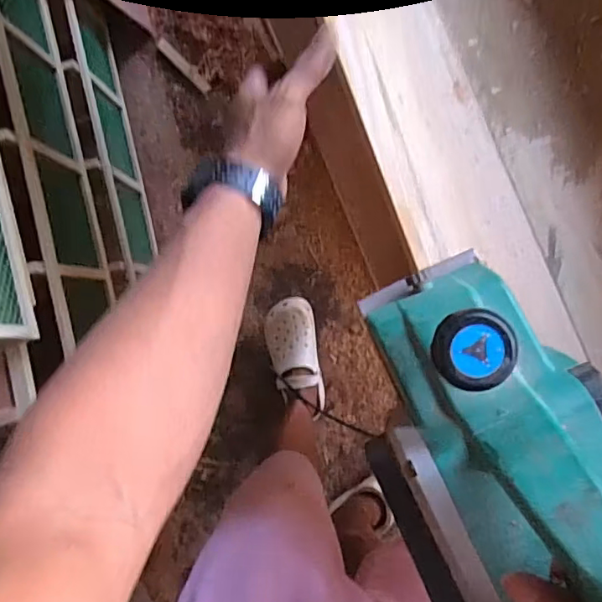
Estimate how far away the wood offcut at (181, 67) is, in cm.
133.2
